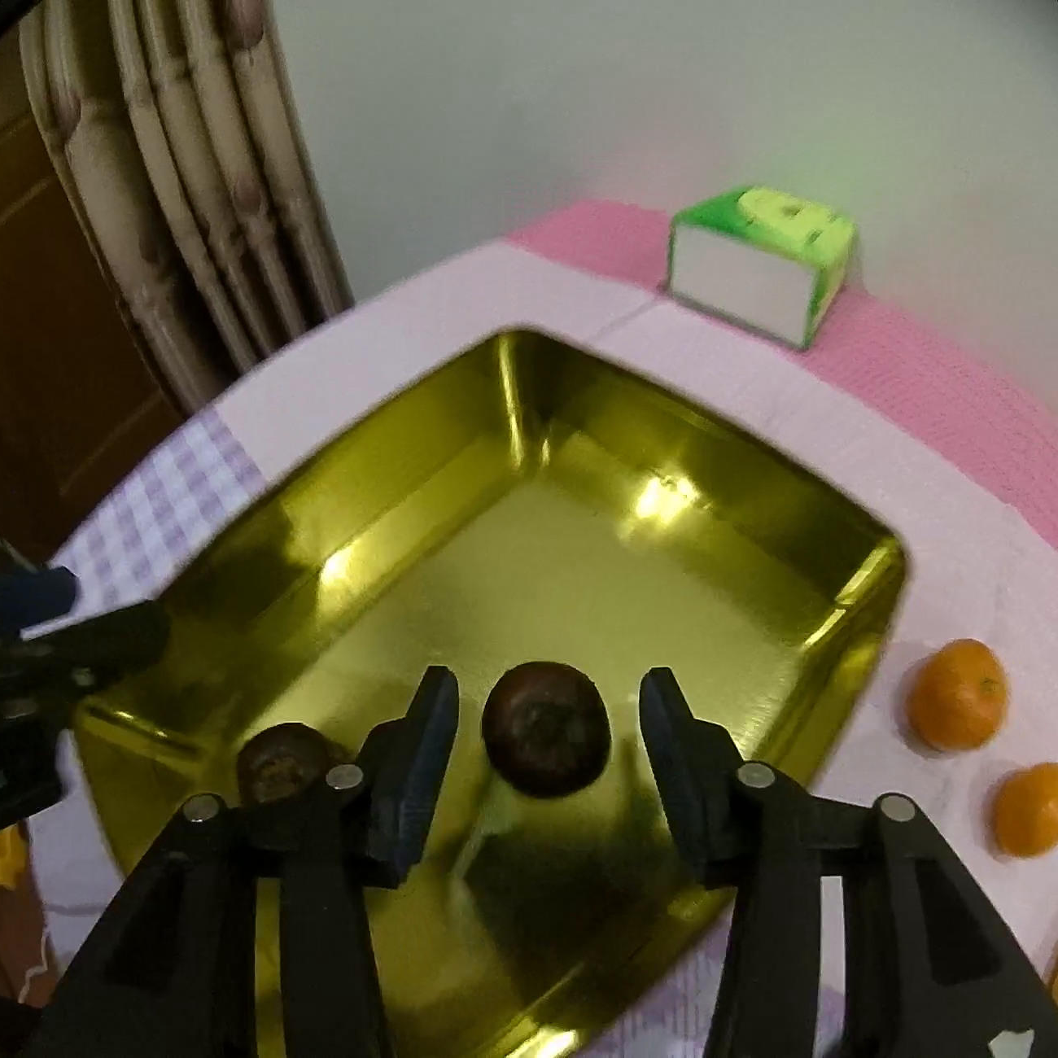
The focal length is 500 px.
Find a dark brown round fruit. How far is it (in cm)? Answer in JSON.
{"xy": [543, 714], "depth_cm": 12.9}
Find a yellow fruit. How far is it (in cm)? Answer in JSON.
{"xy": [959, 692], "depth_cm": 11.7}
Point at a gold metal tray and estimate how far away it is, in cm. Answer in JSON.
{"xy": [534, 501], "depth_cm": 20.1}
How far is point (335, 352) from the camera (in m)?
0.276
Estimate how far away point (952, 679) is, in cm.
12.1
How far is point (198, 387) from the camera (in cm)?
78.2
